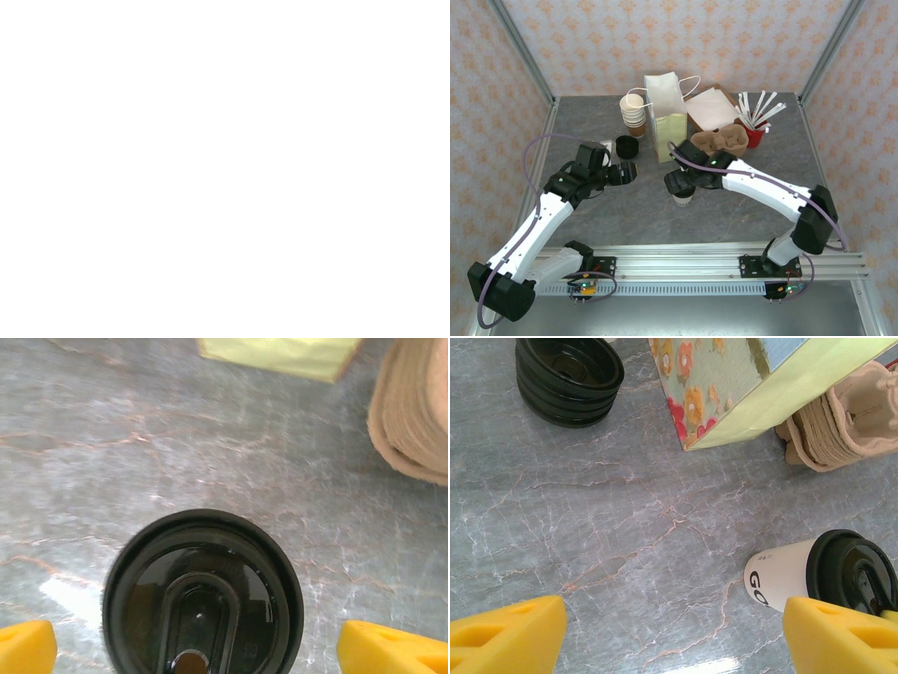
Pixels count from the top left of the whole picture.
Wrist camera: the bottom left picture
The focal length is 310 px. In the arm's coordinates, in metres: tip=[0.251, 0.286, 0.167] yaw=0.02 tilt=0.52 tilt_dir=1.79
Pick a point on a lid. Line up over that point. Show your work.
Lid: pixel (203, 635)
Spot straight below the gripper: (205, 610)
Gap right in the picture ≈ 0.000 m
Gap up in the picture ≈ -0.011 m
Picture right, in the arm's axes = (cos(yaw), sin(yaw)) = (cos(0.02), sin(0.02)) = (1.000, 0.020)
Picture up, in the arm's axes = (-sin(yaw), cos(yaw)) = (-0.020, 1.000)
Move = gap right * picture right + gap up * picture up = 0.000 * (1.000, 0.020) + (-0.011) * (-0.020, 1.000) = (0.000, -0.011) m
Goal = tip + move = (0.251, 0.286) + (0.000, -0.011) = (0.251, 0.275) m
Length of the move = sqrt(0.000^2 + (-0.011)^2) = 0.011 m
Lined up before the move (within 0.02 m)? 0.011 < 0.02, so yes
